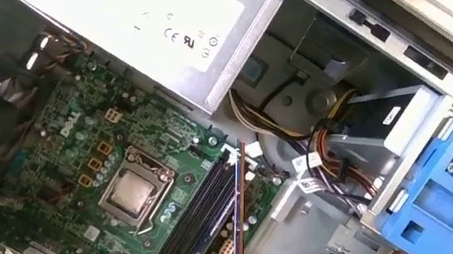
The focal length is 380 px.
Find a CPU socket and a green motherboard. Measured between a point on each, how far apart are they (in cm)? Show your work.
CPU socket: at (137, 189), depth ≈ 36.0 cm
Green motherboard: at (111, 163), depth ≈ 35.9 cm
Gap across the image ≈ 3.5 cm
Depth gap = 36.0 - 35.9 = 0.1 cm
Distance = √(gap across the image² + depth gap²) = √(3.5² + 0.1²) = 3.5 cm
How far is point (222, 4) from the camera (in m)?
0.209
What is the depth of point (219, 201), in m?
0.360
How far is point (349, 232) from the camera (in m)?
0.328
